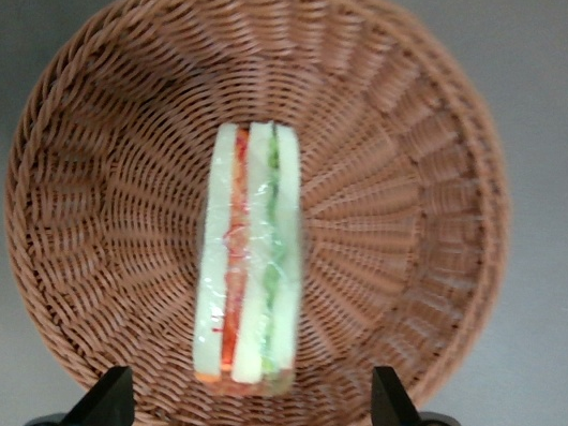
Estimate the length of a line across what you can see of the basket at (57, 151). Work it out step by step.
Actual span ≈ 29.7 cm
Opposite edges: (5, 219), (507, 219)
Span in the image = 507 - 5 = 502 px
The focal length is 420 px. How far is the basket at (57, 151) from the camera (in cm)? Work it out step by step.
Distance from the camera = focal length * actual span / span in the image = 420 * 29.7 / 502 = 24.8 cm
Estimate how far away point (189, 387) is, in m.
0.295
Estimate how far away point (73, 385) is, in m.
0.323
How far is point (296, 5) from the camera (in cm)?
23.1
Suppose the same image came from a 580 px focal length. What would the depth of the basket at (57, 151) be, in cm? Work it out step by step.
Distance from the camera = focal length * actual span / span in the image = 580 * 29.7 / 502 = 34.3 cm
